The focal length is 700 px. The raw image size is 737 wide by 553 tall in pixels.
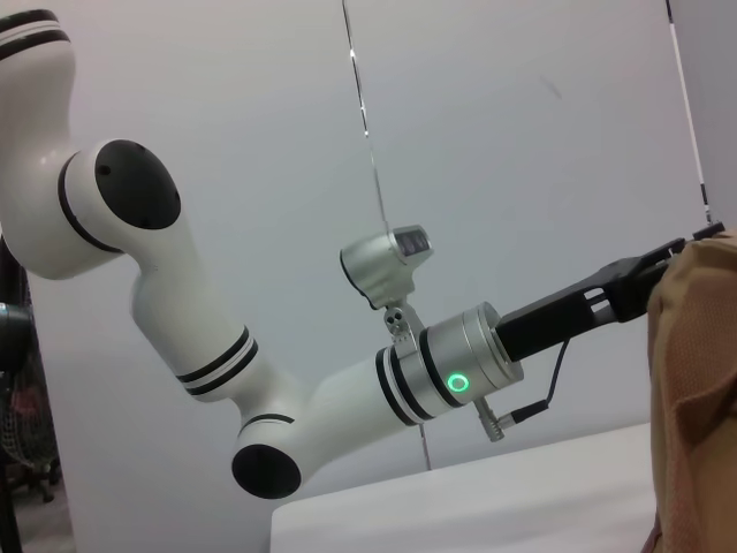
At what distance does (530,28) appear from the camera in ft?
2.900

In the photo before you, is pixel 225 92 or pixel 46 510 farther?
pixel 46 510

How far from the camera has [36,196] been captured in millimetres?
470

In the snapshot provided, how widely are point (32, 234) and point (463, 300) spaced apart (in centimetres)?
53.8

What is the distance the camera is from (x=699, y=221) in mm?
912

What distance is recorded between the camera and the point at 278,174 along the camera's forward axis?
861 mm

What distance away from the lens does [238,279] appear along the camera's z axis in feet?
2.820

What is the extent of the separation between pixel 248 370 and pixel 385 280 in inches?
5.06

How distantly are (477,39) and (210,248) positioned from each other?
422 mm

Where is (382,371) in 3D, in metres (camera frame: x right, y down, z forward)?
(0.005, 0.073, 0.547)

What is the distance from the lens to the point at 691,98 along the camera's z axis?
2.988 ft

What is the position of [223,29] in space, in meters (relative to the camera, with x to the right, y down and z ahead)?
(-0.184, -0.301, 0.851)

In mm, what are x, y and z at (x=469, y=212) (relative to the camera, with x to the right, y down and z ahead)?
(118, -83, 884)

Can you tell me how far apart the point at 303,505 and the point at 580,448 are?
0.348 m

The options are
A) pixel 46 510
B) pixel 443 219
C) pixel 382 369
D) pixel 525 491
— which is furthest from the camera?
pixel 46 510

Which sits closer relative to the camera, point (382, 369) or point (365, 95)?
point (382, 369)

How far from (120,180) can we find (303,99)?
426mm

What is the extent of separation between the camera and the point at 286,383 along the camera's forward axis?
57.2 centimetres

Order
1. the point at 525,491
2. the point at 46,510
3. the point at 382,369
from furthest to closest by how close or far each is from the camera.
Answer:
the point at 46,510, the point at 525,491, the point at 382,369

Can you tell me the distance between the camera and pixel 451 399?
536 millimetres

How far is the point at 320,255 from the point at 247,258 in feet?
0.297

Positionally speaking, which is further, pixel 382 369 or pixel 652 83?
pixel 652 83

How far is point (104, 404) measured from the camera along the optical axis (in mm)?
842
